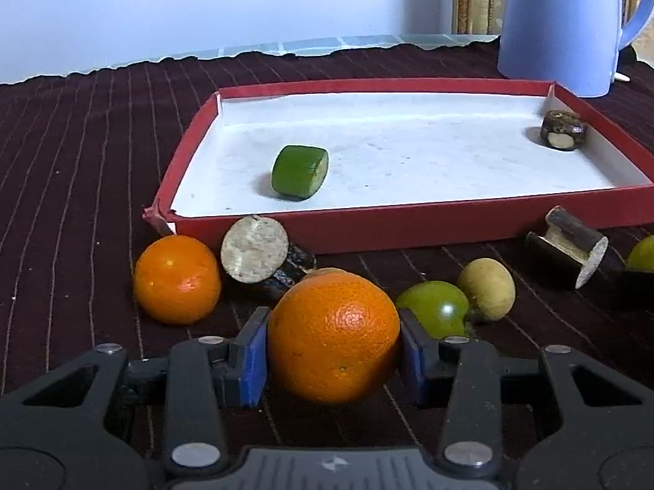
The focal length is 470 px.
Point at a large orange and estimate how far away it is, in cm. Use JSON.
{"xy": [333, 337], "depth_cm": 12.2}
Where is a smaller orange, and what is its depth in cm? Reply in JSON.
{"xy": [177, 279], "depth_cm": 20.1}
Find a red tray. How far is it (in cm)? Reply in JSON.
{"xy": [419, 222], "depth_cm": 24.1}
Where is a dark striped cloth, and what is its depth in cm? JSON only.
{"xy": [28, 179], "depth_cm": 33.8}
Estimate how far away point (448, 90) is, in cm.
40.2
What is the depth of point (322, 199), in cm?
30.0
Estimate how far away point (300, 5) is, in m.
0.88
